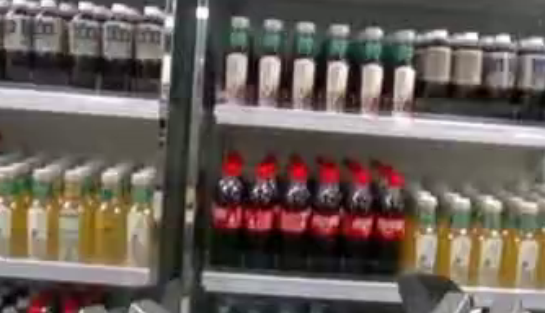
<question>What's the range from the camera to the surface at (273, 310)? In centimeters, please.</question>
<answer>roughly 133.4 cm</answer>
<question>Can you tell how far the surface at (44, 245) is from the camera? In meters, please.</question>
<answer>roughly 1.167 m</answer>
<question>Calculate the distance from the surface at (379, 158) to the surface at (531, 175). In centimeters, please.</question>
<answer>roughly 44.2 cm</answer>
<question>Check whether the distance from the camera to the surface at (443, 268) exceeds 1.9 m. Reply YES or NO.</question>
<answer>NO</answer>
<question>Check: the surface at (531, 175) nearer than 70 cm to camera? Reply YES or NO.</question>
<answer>NO</answer>
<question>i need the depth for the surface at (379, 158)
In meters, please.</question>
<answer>roughly 1.475 m</answer>
